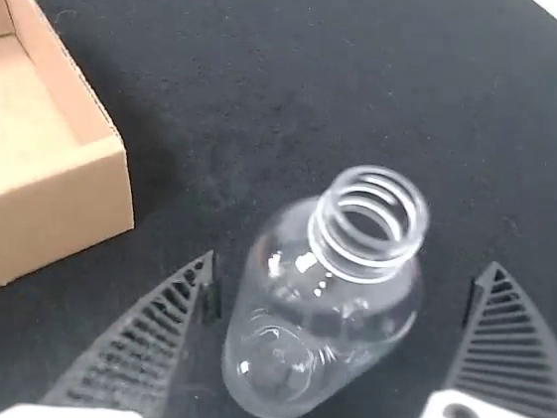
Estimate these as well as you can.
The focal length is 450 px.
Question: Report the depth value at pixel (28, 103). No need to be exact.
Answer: 21 centimeters, roughly.

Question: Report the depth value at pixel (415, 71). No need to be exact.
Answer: 28 centimeters, roughly.

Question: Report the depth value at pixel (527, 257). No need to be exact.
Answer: 22 centimeters, roughly.

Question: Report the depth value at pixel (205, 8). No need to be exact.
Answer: 28 centimeters, roughly.

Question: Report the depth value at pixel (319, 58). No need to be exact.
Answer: 27 centimeters, roughly.

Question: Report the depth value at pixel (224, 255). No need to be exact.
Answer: 19 centimeters, roughly.

